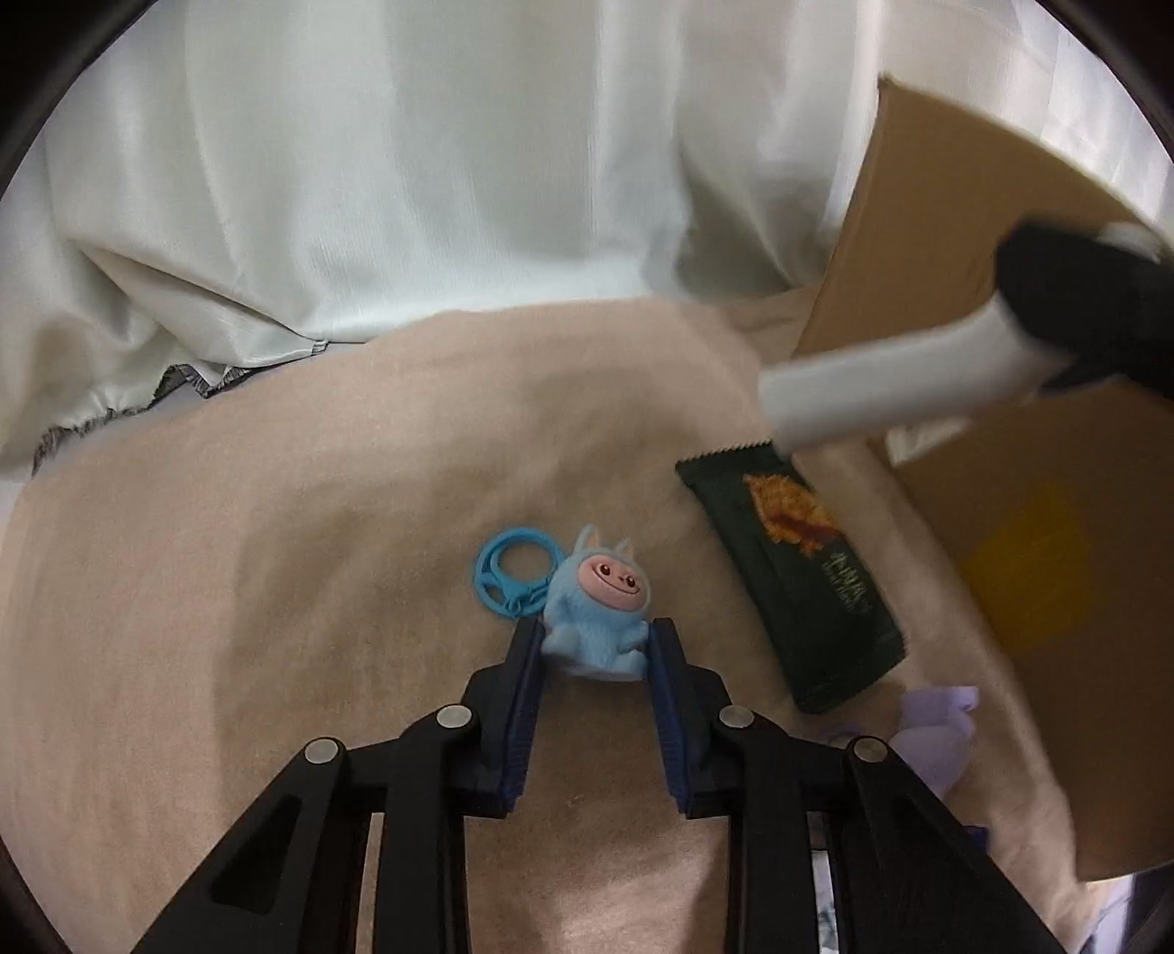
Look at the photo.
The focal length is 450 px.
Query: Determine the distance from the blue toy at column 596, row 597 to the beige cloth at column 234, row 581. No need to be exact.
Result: 0.14 meters
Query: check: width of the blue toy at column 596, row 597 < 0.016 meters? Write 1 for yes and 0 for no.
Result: 0
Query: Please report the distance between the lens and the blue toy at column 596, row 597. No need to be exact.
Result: 0.12 meters
